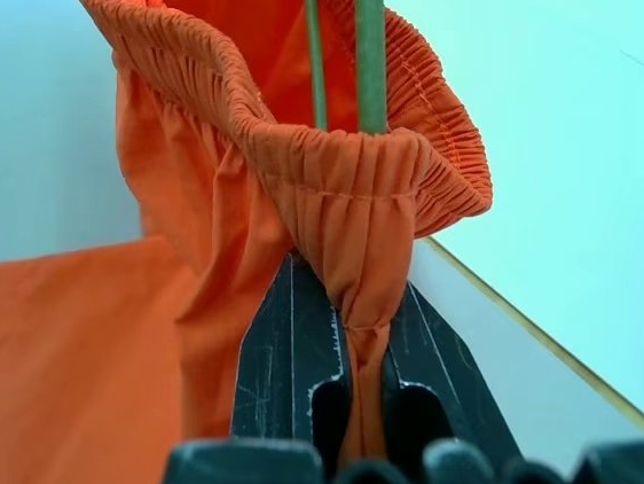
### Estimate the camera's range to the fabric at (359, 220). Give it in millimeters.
~64 mm

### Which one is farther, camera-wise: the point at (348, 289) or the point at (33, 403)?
The point at (33, 403)

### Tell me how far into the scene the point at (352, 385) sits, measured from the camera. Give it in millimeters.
~65 mm

